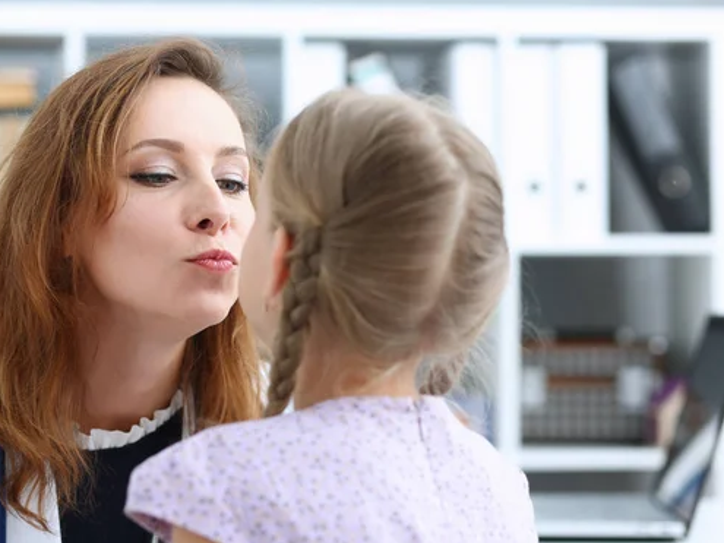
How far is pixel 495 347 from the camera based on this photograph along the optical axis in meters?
2.65

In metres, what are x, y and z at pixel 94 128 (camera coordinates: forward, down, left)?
(1.27, -0.14, 0.26)

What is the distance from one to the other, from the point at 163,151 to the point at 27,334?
0.80 ft

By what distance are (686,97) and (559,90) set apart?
35 centimetres

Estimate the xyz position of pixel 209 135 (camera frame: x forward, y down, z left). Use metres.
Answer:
(1.29, -0.14, 0.15)

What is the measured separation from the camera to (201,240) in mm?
1246

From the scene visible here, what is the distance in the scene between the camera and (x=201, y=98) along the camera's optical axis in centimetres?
132

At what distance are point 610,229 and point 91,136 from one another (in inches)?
78.1

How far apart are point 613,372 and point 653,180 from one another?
405 mm

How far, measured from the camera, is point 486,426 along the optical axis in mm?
2581

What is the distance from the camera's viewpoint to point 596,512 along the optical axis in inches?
79.9

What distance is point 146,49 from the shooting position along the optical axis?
1.35m

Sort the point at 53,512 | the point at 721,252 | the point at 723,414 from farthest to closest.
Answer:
the point at 721,252, the point at 723,414, the point at 53,512

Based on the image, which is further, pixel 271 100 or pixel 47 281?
pixel 271 100

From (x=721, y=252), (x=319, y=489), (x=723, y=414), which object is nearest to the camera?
(x=319, y=489)

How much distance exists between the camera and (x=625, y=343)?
270cm

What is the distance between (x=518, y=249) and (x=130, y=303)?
1400mm

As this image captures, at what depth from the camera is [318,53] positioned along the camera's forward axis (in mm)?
2595

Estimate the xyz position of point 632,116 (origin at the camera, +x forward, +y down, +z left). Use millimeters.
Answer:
(2661, -318, -555)

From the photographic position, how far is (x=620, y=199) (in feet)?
10.0

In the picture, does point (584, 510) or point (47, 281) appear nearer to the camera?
point (47, 281)

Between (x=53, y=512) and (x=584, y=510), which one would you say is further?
(x=584, y=510)

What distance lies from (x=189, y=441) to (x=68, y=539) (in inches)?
19.9
